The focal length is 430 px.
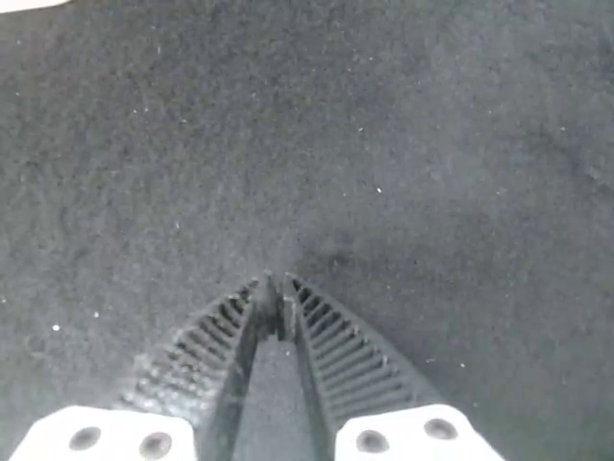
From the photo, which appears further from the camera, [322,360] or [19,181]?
[19,181]

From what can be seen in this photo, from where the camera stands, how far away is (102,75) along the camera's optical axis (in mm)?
148

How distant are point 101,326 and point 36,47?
0.098 metres

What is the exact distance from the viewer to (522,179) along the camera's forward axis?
0.451 ft

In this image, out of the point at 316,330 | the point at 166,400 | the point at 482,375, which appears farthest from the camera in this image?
the point at 482,375

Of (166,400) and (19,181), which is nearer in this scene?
(166,400)

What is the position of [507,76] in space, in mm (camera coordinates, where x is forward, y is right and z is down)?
(139, 65, -47)

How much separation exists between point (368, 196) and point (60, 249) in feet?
0.338

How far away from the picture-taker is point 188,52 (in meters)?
0.146

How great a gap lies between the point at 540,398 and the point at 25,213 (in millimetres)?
175

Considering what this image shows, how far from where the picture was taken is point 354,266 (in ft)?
0.459

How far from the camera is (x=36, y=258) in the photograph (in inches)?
5.74

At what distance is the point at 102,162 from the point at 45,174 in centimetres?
2.0

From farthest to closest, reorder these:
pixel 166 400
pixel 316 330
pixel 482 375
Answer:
pixel 482 375 > pixel 316 330 > pixel 166 400

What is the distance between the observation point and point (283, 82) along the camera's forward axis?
0.468 ft

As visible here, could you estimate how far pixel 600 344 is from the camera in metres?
0.133

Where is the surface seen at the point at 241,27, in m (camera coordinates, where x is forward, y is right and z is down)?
(0.145, -0.020, -0.065)

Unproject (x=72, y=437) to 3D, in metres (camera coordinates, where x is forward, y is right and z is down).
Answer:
(0.068, -0.036, 0.033)

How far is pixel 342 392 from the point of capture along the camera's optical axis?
0.277 ft

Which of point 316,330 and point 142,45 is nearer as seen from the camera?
point 316,330

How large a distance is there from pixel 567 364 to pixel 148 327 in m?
0.131

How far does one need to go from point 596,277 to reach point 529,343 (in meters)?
0.029

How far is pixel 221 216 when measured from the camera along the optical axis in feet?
0.466
